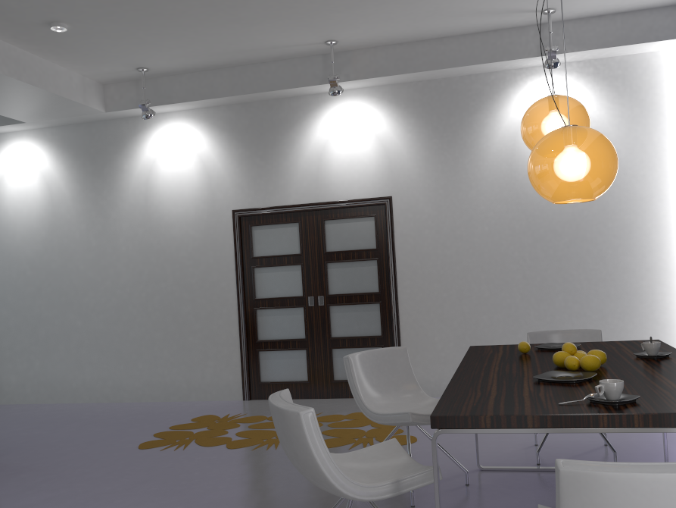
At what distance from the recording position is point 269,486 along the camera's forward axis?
4167 mm

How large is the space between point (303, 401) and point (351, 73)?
3364mm

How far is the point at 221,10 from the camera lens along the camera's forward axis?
5.57m

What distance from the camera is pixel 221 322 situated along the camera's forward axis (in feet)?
24.1

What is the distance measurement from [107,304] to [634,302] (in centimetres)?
560

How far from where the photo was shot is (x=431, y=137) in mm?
6775

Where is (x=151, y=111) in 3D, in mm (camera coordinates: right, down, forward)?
(-1901, -1450, 6948)

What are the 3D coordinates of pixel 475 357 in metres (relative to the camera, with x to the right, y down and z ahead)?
(0.76, 0.57, 3.69)

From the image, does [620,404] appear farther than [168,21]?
No

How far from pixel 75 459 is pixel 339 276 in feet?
10.1

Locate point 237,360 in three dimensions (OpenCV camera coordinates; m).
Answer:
(-1.09, 1.15, 7.28)

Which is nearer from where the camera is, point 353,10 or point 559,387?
point 559,387

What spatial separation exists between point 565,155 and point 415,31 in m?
4.03

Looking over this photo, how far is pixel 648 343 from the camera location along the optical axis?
3342 mm

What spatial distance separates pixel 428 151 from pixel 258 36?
1983mm

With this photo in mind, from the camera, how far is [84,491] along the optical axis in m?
4.32

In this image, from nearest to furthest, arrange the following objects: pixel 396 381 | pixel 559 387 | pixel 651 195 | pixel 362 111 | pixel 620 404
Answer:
pixel 620 404 → pixel 559 387 → pixel 396 381 → pixel 651 195 → pixel 362 111

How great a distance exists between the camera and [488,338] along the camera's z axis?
21.6 feet

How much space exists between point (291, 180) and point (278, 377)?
6.94 ft

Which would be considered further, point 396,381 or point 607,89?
point 607,89

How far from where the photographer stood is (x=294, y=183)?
281 inches

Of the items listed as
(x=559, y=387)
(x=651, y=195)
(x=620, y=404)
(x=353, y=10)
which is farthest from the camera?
(x=651, y=195)

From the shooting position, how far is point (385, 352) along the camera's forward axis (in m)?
4.24
